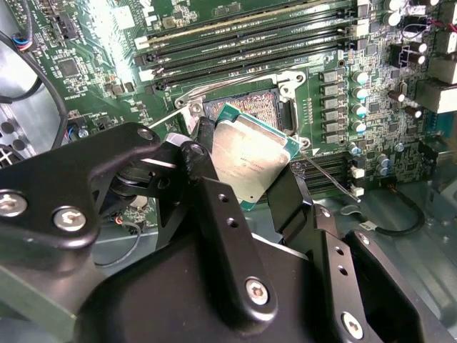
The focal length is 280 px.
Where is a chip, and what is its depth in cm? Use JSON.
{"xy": [250, 161], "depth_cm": 14.6}
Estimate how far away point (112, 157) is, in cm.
8.7
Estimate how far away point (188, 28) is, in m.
0.196
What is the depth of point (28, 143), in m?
0.254
